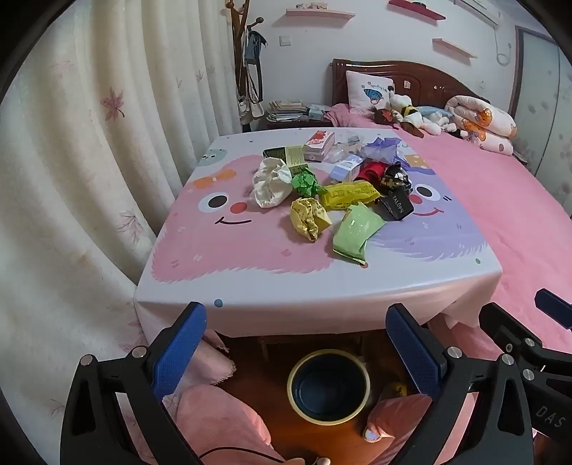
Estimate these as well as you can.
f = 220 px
Prompt: camera to the point at (422, 96) distance pls
(A) 136.4 cm
(B) 78.7 cm
(C) 236.3 cm
(D) 45.4 cm
Response: A

Prompt: Estimate how far from the lens the point at (229, 264) is.
(A) 29.5 cm
(B) 59.8 cm
(C) 121.2 cm
Response: A

Prompt: ok so the point at (180, 347) and the point at (173, 107), which one is further away from the camera in this shot
(A) the point at (173, 107)
(B) the point at (180, 347)
Response: A

Prompt: What depth does the camera see the point at (443, 339) at?
(A) 23.7 cm
(B) 11.5 cm
(C) 5.6 cm
(D) 48.8 cm
Response: D

Prompt: How far is the point at (422, 96) located from the point at (251, 398)?
(A) 161.7 cm
(B) 110.6 cm
(C) 236.2 cm
Response: C

Prompt: Give me the depth of the point at (251, 398).
(A) 43.9 cm
(B) 65.6 cm
(C) 98.0 cm
(D) 146.4 cm
Response: B

